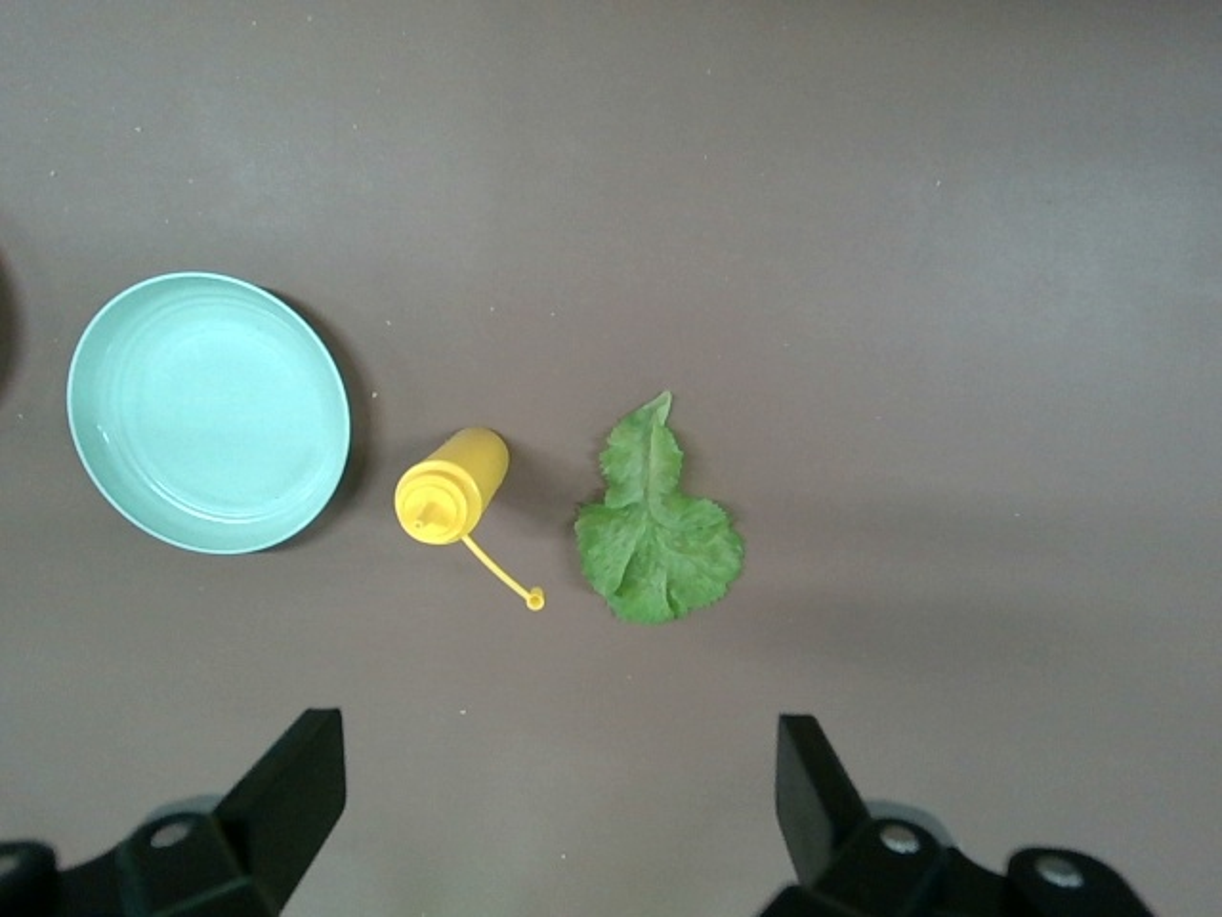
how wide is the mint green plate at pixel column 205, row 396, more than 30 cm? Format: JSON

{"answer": false}

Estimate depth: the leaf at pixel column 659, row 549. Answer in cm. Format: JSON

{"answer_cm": 54.1}

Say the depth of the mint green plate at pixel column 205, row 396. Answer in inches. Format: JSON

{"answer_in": 20.9}

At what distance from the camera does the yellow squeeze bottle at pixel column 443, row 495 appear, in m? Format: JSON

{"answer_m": 0.391}

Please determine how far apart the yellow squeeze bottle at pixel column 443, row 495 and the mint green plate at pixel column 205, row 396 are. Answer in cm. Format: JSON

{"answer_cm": 25.6}

